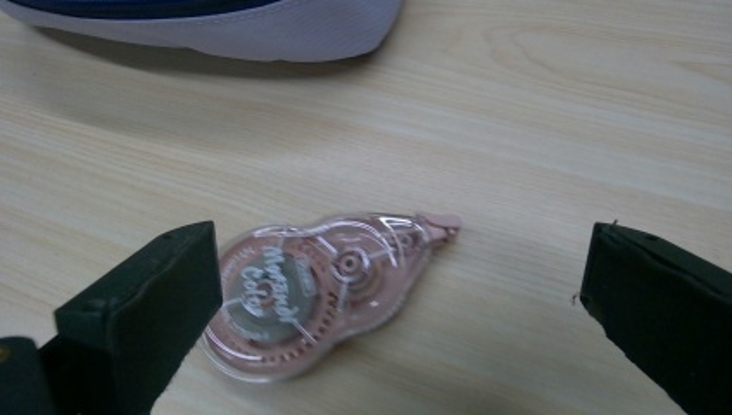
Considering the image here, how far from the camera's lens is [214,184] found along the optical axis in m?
0.16

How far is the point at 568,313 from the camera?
124 mm

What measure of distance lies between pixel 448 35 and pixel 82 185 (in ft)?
0.60

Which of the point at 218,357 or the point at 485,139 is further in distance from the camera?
the point at 485,139

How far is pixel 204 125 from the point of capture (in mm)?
173

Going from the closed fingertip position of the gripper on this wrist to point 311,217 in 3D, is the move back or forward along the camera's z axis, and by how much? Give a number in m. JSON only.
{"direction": "forward", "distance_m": 0.035}

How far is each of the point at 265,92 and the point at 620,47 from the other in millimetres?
167

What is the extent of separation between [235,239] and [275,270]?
0.03 m

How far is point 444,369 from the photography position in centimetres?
12.0

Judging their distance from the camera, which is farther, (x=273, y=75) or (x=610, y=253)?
(x=273, y=75)

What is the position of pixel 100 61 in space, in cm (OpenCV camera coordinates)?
(-14.0, -7.7, 19.8)

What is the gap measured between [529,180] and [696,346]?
92 mm

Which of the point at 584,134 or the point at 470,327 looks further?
the point at 584,134

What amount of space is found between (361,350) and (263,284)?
39 mm

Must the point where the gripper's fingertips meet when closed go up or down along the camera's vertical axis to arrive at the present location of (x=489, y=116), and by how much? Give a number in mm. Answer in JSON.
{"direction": "up", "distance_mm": 45}

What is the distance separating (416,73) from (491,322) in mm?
114

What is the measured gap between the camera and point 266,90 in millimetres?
178

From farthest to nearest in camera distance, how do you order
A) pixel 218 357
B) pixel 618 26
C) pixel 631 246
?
1. pixel 618 26
2. pixel 218 357
3. pixel 631 246

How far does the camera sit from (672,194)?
0.14 m

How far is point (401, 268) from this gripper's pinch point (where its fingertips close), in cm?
2.0

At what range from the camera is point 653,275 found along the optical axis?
0.223 feet

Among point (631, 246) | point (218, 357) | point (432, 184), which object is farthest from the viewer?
point (432, 184)

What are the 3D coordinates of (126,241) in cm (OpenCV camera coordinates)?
(-9.6, 1.4, 15.0)

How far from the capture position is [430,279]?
0.13m

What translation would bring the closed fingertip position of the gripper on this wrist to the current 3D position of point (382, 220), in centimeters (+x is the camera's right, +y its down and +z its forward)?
(-0.3, -0.2, 2.5)

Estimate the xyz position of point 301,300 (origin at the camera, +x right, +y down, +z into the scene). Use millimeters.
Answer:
(-21, 30, 122)

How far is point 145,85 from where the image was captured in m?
0.19
